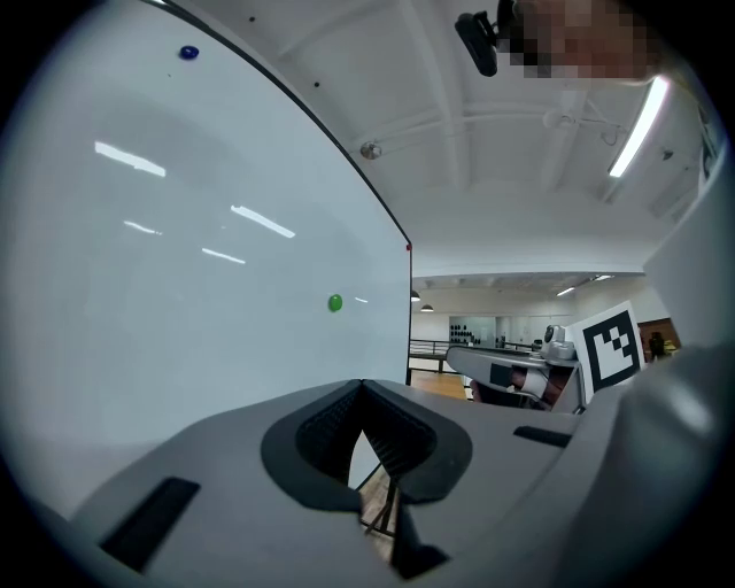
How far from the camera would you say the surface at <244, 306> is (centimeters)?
22.8 centimeters.
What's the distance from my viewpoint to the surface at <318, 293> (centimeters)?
36.4 centimeters.
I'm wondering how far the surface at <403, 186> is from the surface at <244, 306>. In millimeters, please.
3172 millimeters.
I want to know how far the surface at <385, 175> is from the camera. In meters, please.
2.484 meters.
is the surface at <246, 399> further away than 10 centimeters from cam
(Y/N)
Y.
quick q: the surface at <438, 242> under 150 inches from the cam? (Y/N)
Y.
